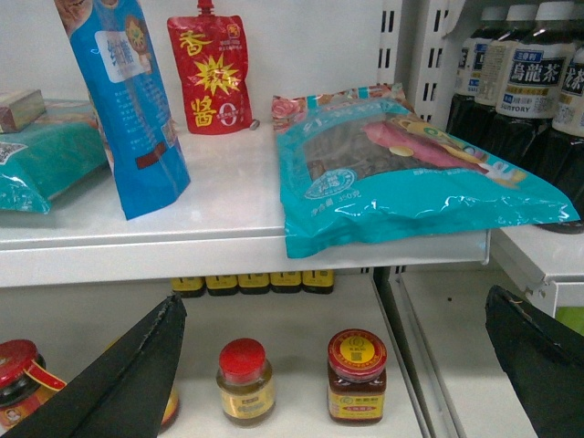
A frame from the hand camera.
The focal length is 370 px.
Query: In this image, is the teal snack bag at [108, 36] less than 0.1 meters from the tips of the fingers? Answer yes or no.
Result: no
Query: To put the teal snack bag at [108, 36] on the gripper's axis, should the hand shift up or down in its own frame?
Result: up
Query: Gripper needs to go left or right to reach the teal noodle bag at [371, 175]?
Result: right
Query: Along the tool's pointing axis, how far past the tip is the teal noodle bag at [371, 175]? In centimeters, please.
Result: 18.6 centimeters
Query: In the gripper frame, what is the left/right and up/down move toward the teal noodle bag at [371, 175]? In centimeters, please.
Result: right by 4.8 centimeters, down by 3.8 centimeters
